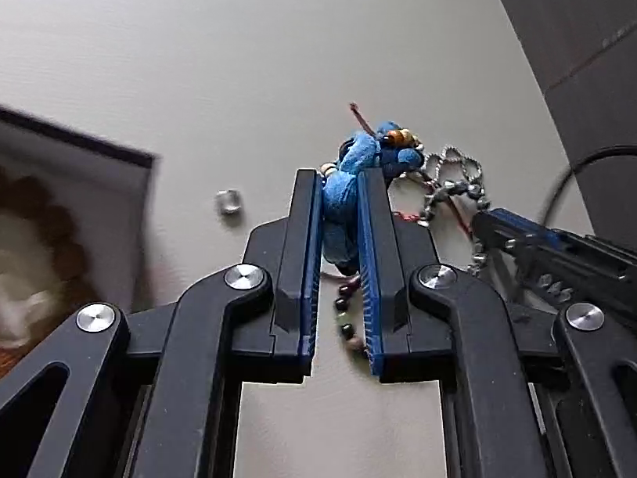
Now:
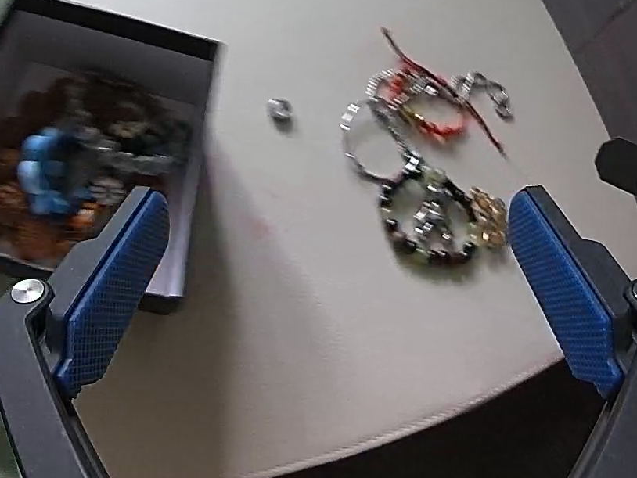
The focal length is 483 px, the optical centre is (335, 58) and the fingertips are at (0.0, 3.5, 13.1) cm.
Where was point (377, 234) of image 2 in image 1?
[333, 342]
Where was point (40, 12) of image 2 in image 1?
out of view
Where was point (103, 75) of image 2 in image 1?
[32, 166]
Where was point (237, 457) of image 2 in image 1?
out of view
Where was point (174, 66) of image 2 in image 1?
[105, 169]
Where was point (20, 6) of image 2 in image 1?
out of view
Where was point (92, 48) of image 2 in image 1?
[16, 142]
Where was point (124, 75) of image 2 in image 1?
[52, 168]
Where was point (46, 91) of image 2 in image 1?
out of view
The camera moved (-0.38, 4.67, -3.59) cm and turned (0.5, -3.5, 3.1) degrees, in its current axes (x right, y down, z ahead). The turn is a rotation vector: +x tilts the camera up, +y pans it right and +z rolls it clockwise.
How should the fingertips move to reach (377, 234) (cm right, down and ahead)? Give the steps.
Same point in image 1: (333, 342)
Lens distortion: too large to triangulate
Estimated depth ≈ 24.5 cm
Right of the camera ≈ 2.3 cm
Down from the camera ≈ 9.4 cm
Offset = (right, down, depth) − fingertips = (2.3, 9.4, 24.5) − (0.0, 3.5, 13.1) = (2.3, 5.9, 11.4) cm
Between the fingers? no
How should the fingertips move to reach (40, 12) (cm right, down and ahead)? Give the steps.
Same point in image 1: out of view, so can't triangulate
Estimated depth ≈ 18.5 cm
Right of the camera ≈ -13.1 cm
Down from the camera ≈ -2.1 cm
Offset = (right, down, depth) − fingertips = (-13.1, -2.1, 18.5) − (0.0, 3.5, 13.1) = (-13.1, -5.6, 5.4) cm
Between the fingers? no
